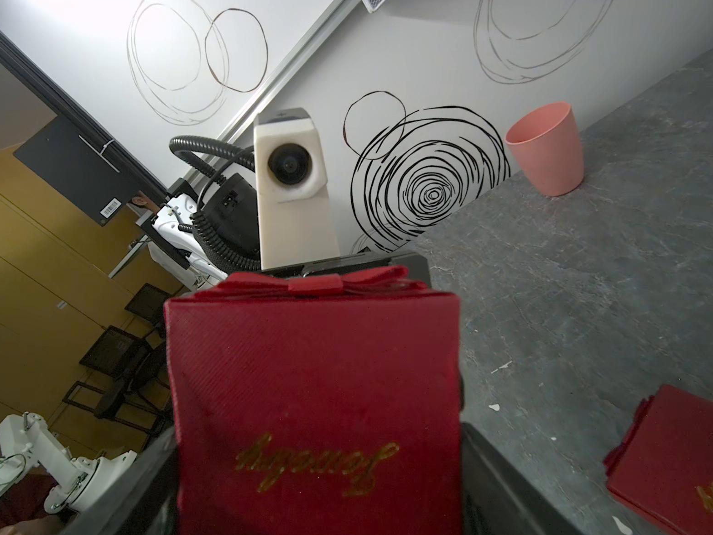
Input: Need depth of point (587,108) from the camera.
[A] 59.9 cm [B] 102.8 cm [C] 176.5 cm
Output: [A]
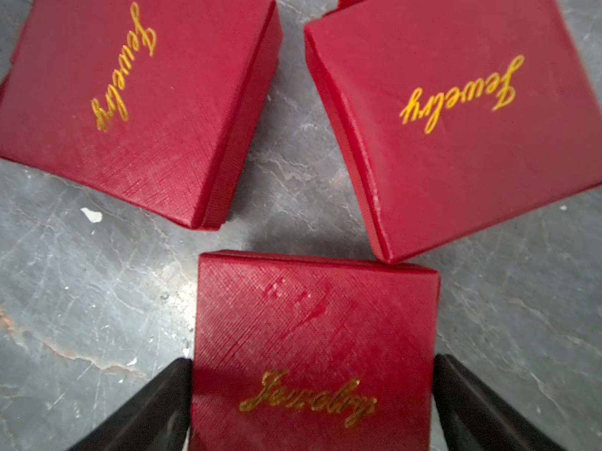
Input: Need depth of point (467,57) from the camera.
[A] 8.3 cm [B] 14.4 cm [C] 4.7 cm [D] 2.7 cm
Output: [A]
